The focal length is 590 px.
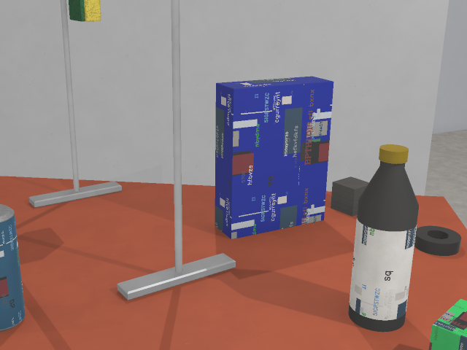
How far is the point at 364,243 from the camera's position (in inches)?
25.32

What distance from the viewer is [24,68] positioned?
4.191 ft

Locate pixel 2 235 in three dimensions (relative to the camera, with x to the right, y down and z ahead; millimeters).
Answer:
(-242, 63, 618)

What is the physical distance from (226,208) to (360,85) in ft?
1.609

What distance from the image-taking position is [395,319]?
66.0 cm

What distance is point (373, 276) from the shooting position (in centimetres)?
64.5

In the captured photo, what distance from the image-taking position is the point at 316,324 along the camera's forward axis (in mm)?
675

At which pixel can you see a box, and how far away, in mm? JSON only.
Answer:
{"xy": [271, 154], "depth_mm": 881}

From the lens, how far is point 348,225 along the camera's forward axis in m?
0.950

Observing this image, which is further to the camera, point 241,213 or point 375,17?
point 375,17

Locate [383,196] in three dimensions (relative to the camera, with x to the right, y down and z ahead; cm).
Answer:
(15.8, 2.3, 62.2)

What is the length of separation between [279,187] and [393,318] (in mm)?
305

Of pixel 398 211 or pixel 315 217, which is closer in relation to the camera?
pixel 398 211

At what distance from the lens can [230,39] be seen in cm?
121.7

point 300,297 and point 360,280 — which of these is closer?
point 360,280

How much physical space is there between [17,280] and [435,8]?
93.1 cm

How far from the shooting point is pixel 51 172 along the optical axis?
1.348 m

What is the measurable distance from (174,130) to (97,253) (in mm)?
246
